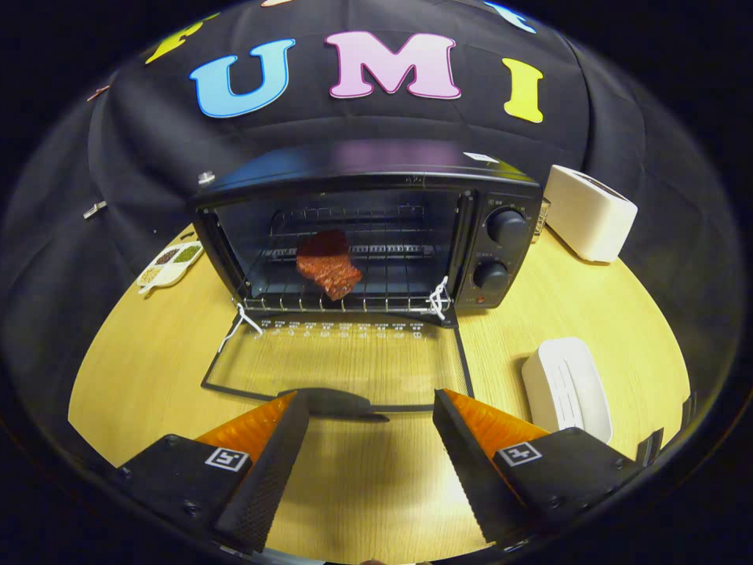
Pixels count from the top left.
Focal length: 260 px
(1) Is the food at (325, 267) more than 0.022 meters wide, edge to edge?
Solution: yes
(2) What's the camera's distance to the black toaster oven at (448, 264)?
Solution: 0.247 meters, roughly.
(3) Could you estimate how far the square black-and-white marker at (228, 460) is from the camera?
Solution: The square black-and-white marker at (228, 460) sits about 0.060 meters away.
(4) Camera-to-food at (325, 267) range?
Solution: 0.253 meters.
